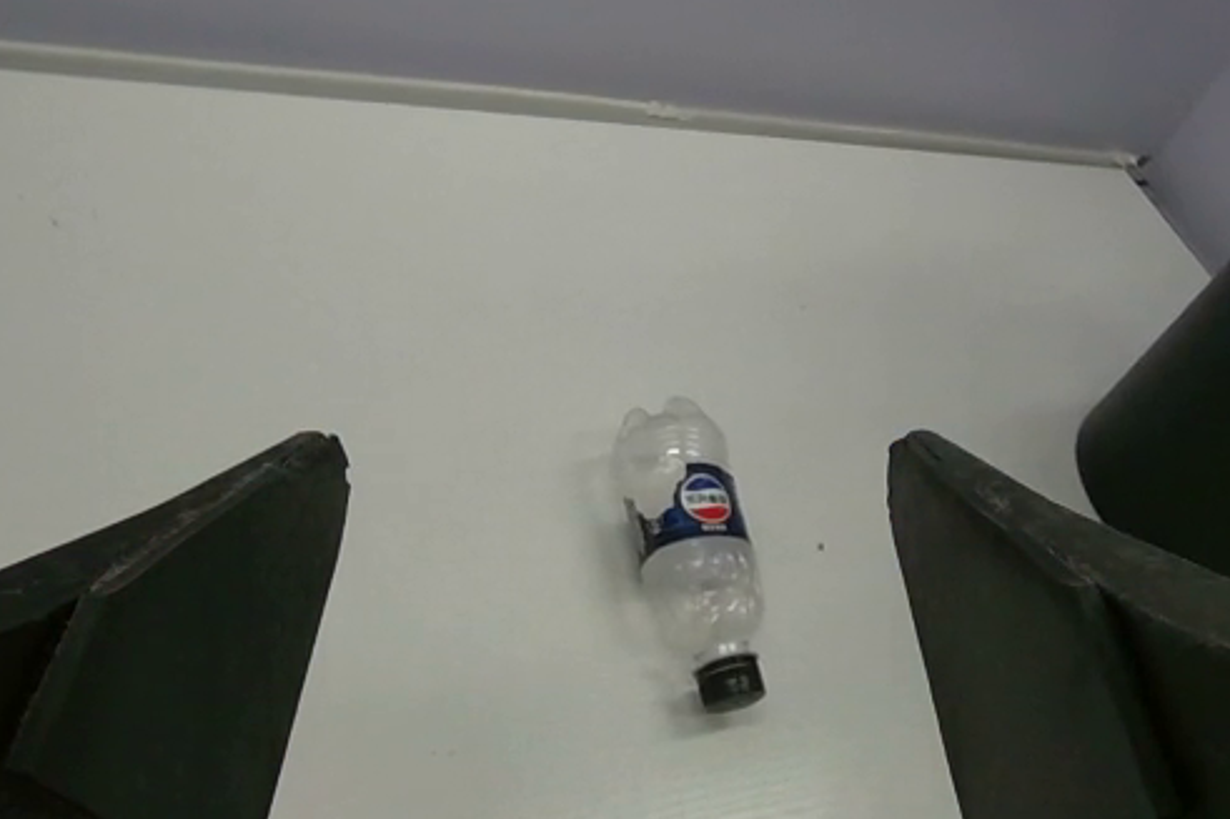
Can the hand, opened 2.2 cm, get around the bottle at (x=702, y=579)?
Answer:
no
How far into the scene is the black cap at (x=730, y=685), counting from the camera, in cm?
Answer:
44.3 cm
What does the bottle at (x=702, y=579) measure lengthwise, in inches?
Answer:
5.8 in
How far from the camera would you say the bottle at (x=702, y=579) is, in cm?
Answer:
44.9 cm
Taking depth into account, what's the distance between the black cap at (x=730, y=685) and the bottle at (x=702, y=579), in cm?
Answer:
4.8 cm
